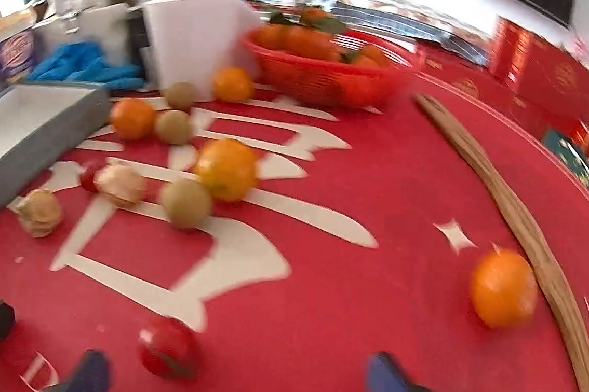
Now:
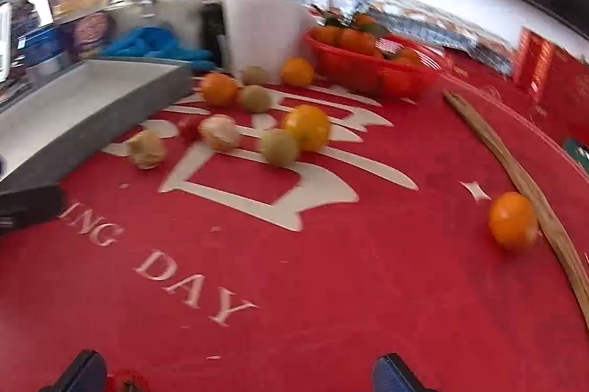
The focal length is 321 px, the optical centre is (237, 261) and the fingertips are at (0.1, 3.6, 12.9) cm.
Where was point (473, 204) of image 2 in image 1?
[449, 257]
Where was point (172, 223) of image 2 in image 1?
[59, 316]
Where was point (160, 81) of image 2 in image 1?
[69, 114]
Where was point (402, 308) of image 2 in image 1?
out of view
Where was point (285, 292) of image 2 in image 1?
out of view
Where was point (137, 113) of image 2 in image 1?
[47, 154]
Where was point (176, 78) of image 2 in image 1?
[91, 105]
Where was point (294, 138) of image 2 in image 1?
[204, 189]
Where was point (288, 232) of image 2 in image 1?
[186, 331]
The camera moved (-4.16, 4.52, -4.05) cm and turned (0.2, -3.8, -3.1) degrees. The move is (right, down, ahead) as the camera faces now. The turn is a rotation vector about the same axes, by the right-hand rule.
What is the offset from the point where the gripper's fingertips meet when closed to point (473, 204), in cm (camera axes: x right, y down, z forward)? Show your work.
Same point in image 1: (449, 257)
Lens distortion: too large to triangulate
Depth by eye ≈ 18.0 cm
Right of the camera ≈ 16.7 cm
Down from the camera ≈ -4.0 cm
Offset = (right, down, depth) - fingertips = (16.7, -4.0, 18.0) - (0.1, 3.6, 12.9) = (16.6, -7.6, 5.1) cm
Between the fingers? no
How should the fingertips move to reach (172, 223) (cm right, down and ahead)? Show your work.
Same point in image 1: (59, 316)
Lens distortion: too large to triangulate
Depth by eye ≈ 18.4 cm
Right of the camera = (x - centre x) × depth / focal length = (172 - 237) × 18.4 / 321 = -3.7 cm
Down from the camera = (y - centre y) × depth / focal length = (223 - 261) × 18.4 / 321 = -2.2 cm
Offset = (right, down, depth) - fingertips = (-3.7, -2.2, 18.4) - (0.1, 3.6, 12.9) = (-3.8, -5.8, 5.5) cm
Between the fingers? no
